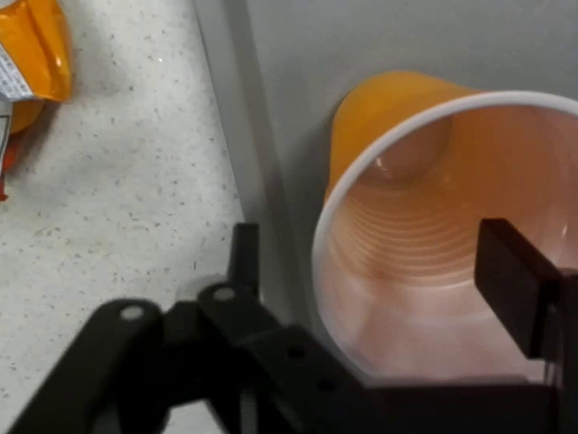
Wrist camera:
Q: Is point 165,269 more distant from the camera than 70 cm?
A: nope
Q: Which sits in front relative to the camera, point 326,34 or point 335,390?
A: point 335,390
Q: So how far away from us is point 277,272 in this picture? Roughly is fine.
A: approximately 29 cm
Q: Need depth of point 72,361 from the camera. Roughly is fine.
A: approximately 10 cm
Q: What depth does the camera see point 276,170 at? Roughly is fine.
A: approximately 27 cm
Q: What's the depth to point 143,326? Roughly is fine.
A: approximately 11 cm
